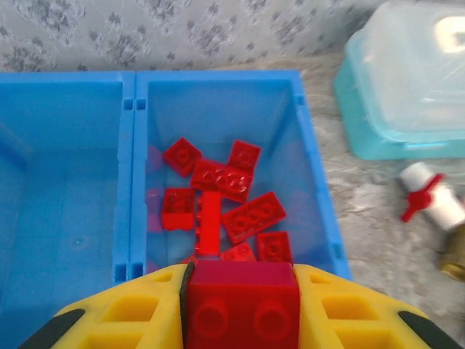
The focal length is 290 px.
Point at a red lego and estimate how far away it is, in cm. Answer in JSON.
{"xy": [257, 214], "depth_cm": 30.1}
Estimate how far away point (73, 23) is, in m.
0.31
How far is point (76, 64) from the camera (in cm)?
35.8
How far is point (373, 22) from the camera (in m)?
0.32
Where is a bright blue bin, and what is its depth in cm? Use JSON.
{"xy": [67, 123], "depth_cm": 29.0}
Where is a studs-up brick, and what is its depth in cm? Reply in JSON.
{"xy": [182, 156], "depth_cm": 31.9}
